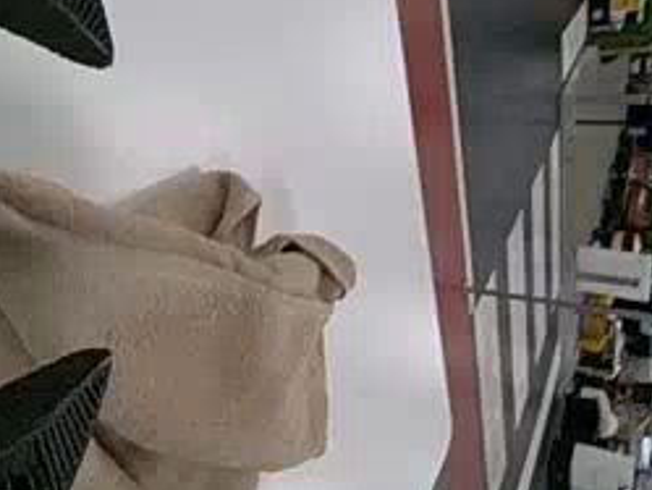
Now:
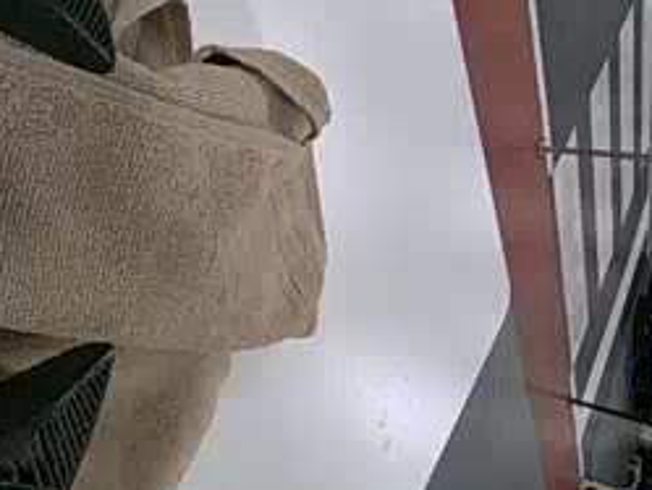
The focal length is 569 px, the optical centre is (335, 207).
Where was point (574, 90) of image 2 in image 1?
[494, 236]
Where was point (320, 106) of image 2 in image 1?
[350, 278]
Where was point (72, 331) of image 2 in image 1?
[189, 448]
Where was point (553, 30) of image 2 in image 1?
[476, 182]
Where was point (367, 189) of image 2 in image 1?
[353, 336]
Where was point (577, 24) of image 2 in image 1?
[496, 178]
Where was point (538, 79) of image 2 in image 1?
[462, 225]
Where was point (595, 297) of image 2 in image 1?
[512, 435]
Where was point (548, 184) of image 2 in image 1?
[470, 321]
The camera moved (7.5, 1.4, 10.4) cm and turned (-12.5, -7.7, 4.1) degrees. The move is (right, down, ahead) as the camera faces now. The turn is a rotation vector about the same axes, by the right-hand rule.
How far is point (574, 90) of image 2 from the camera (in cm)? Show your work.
Same point in image 1: (494, 236)
Lens distortion: small
Without the rotation = (494, 236) rotated by (12.5, 7.7, -4.1) degrees = (581, 94)
Disparity in x = 581 - 574 = 7 px, too small to triangulate
Estimated depth ~ 386.4 cm
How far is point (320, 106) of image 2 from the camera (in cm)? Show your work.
Same point in image 1: (350, 278)
Lens distortion: small
Without the rotation = (350, 278) rotated by (12.5, 7.7, -4.1) degrees = (428, 149)
Disparity in x = 428 - 320 = 108 px
Pixels from centre = 428 - 335 = 93 px
Depth = (focal length * move right - pixels from centre * move ahead) / disparity = (569 * 7.5 - 93 * 10.4) / 108 = (4267.5 - 967.2) / 108 = 3300.3 / 108 = 30.6 cm
